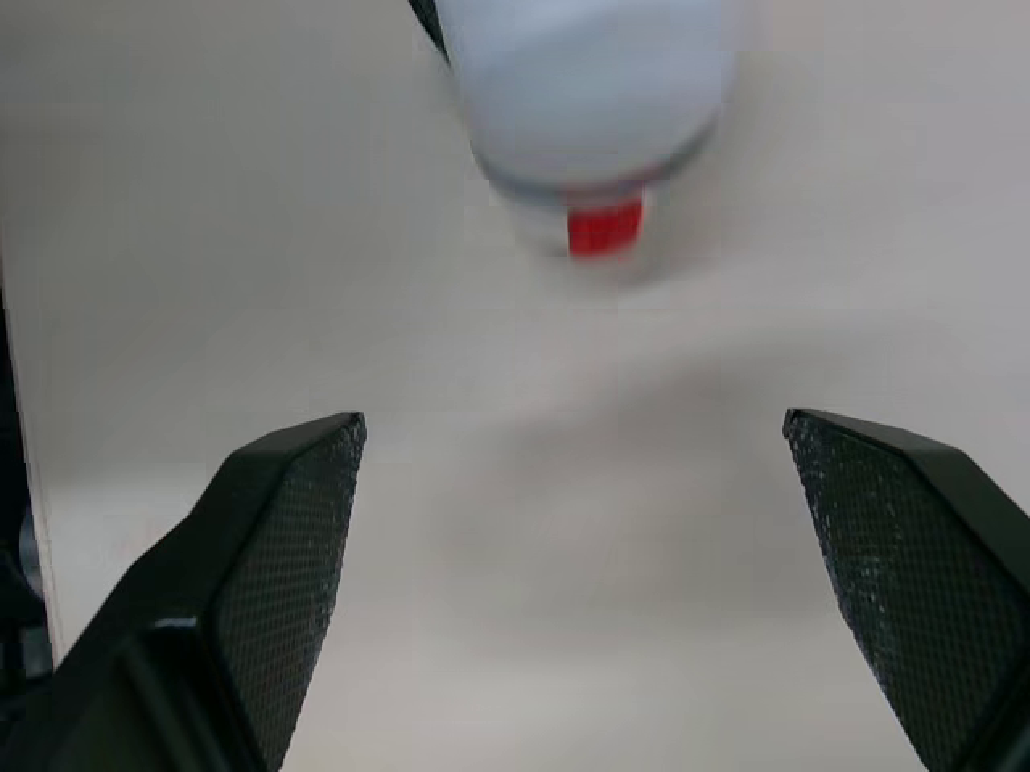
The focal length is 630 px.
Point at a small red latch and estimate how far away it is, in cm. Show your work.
Pixel: (605, 229)
Edge pixels: (569, 237), (642, 222)
Size in the image = sqrt((642 - 569)**2 + (237 - 222)**2) = 75 px
True size ~ 1.7 cm
Distance from the camera = focal length * true size / size in the image = 630 * 1.7 / 75 = 14.3 cm
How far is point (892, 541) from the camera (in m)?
0.075
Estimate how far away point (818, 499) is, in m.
0.094
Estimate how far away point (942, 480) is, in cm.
6.9
